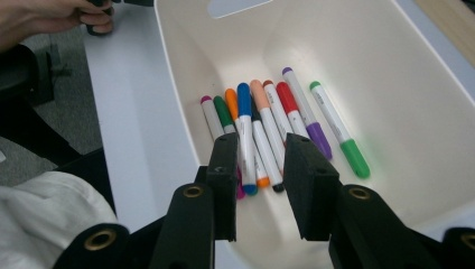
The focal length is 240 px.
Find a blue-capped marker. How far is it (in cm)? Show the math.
Pixel: (247, 142)
Edge pixels: (242, 83), (250, 194)
Size in the image = √((250 - 242)² + (194 - 83)²) = 111 px
Real size ≈ 13.6 cm
Distance = focal length × real size / size in the image = 240 × 13.6 / 111 = 29.4 cm
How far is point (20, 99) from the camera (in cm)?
40.2
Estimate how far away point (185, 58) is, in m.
0.27
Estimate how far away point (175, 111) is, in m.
0.34
